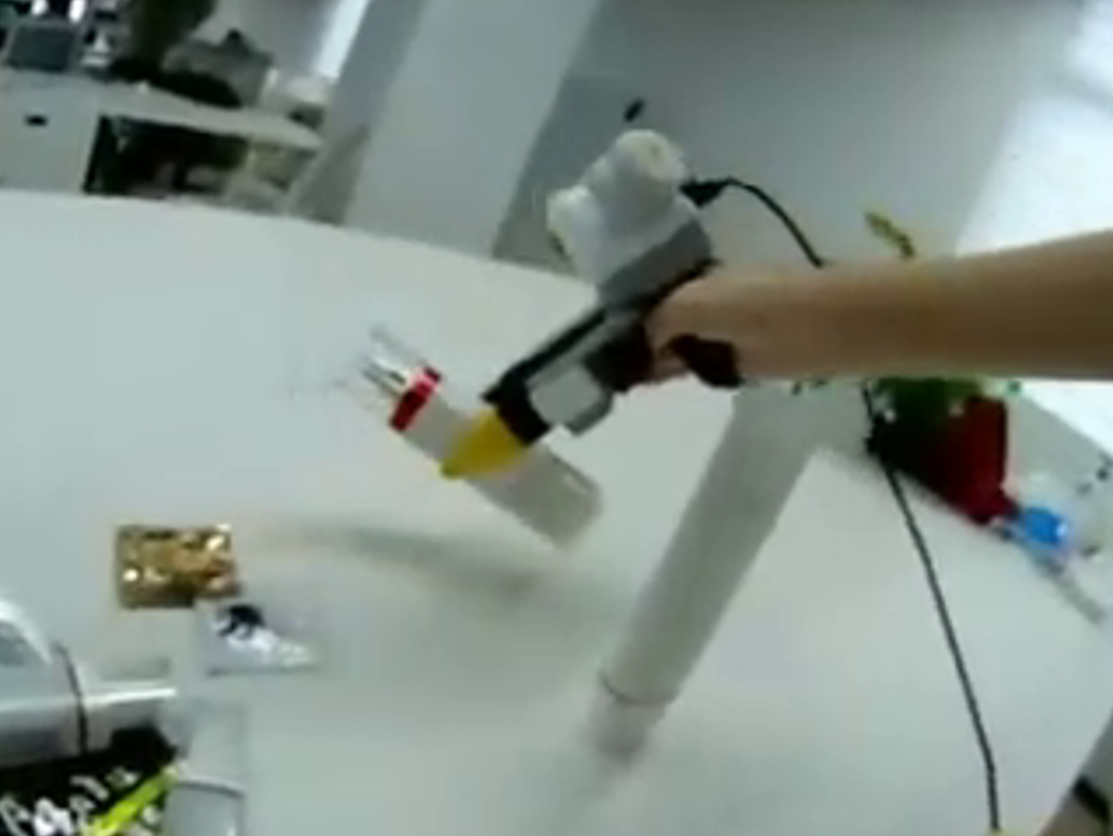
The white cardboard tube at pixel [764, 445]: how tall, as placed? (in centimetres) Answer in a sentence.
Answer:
Its top is 18.1 cm up.
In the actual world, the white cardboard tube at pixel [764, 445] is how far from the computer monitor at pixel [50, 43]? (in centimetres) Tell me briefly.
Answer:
~412.5 cm
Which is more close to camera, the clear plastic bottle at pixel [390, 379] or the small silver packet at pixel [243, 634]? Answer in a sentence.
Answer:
The small silver packet is in front.
